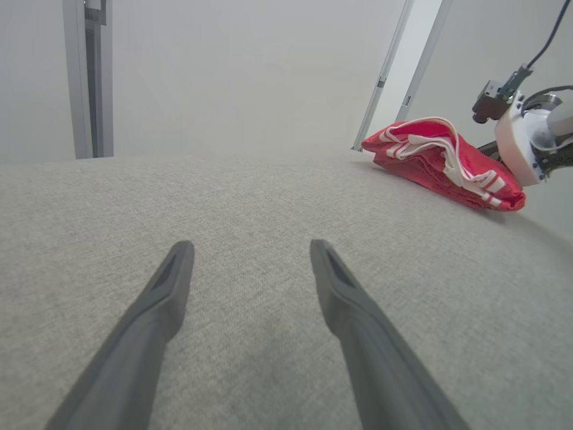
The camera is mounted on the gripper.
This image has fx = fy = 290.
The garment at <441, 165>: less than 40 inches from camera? yes
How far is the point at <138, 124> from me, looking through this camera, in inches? roughly 20.9 inches
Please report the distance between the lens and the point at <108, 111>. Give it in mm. roughly 475 millimeters
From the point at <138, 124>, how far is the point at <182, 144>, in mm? roughly 106 millimeters
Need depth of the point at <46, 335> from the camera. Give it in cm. roughly 9.5 centimeters
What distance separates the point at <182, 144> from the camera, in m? roughly 0.621 meters
